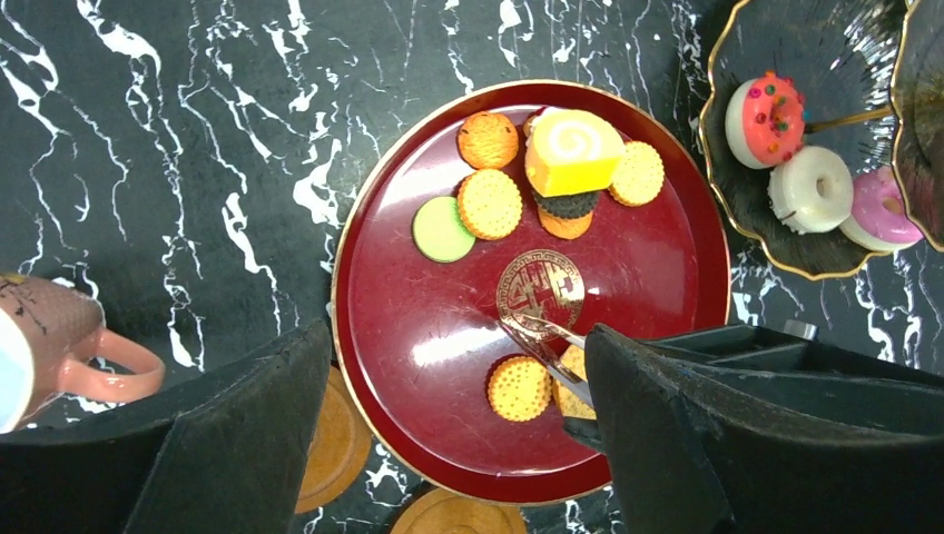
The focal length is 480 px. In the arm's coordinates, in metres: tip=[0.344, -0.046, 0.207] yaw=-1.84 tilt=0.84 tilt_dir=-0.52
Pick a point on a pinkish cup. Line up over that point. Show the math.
Pinkish cup: pixel (53, 333)
Spot straight below the gripper: (386, 278)
Offset right in the image: about -0.160 m
Offset up in the image: about -0.015 m
Image right, in the arm's axes = (cos(yaw), sin(yaw)) = (cos(-1.84), sin(-1.84)) = (-0.266, -0.964)
Image up, in the arm's axes = (-sin(yaw), cos(yaw)) = (0.964, -0.266)
Move = offset right * image right + offset up * image up = -0.160 * (-0.266, -0.964) + (-0.015) * (0.964, -0.266) = (0.028, 0.158) m
Goal = tip + move = (0.344, -0.046) + (0.028, 0.158) = (0.372, 0.112) m
Length of the move = sqrt(0.028^2 + 0.158^2) = 0.160 m
Already lined up (within 0.02 m)? 0.160 >= 0.02, so no
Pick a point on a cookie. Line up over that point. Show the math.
Cookie: pixel (487, 139)
Spot straight below the gripper: (386, 278)
Offset right in the image: about 0.069 m
Offset up in the image: about 0.096 m
Image right, in the arm's axes = (cos(yaw), sin(yaw)) = (cos(-1.84), sin(-1.84)) = (-0.266, -0.964)
Image up, in the arm's axes = (-sin(yaw), cos(yaw)) = (0.964, -0.266)
Move = offset right * image right + offset up * image up = 0.069 * (-0.266, -0.964) + 0.096 * (0.964, -0.266) = (0.074, -0.092) m
Goal = tip + move = (0.344, -0.046) + (0.074, -0.092) = (0.418, -0.138) m
Length of the move = sqrt(0.074^2 + (-0.092)^2) = 0.118 m
Already lined up (within 0.02 m)? 0.118 >= 0.02, so no
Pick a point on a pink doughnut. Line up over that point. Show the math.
Pink doughnut: pixel (879, 228)
Spot straight below the gripper: (386, 278)
Offset right in the image: about 0.383 m
Offset up in the image: about 0.036 m
Image right, in the arm's axes = (cos(yaw), sin(yaw)) = (cos(-1.84), sin(-1.84)) = (-0.266, -0.964)
Image up, in the arm's axes = (-sin(yaw), cos(yaw)) = (0.964, -0.266)
Move = offset right * image right + offset up * image up = 0.383 * (-0.266, -0.964) + 0.036 * (0.964, -0.266) = (-0.067, -0.379) m
Goal = tip + move = (0.344, -0.046) + (-0.067, -0.379) = (0.277, -0.425) m
Length of the move = sqrt((-0.067)^2 + (-0.379)^2) = 0.385 m
Already lined up (within 0.02 m)? 0.385 >= 0.02, so no
